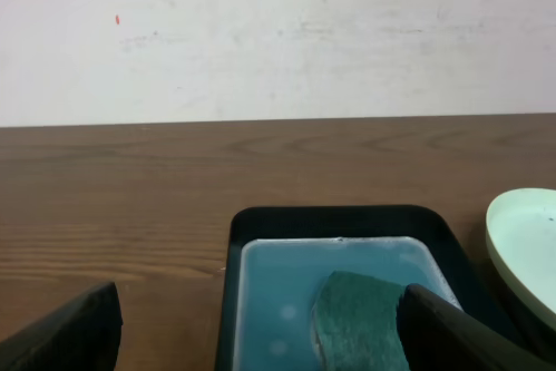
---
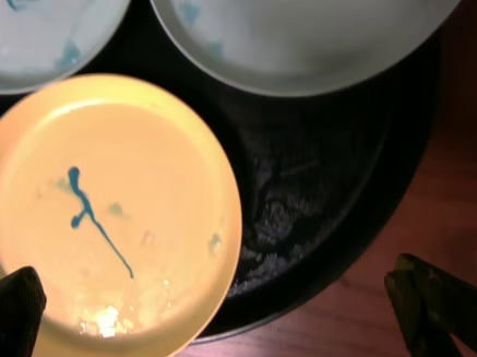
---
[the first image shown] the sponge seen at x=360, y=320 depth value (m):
0.247
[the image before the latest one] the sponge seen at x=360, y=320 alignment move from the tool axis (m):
0.069 to the right, then 0.126 down
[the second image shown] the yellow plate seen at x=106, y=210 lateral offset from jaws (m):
0.067 to the left
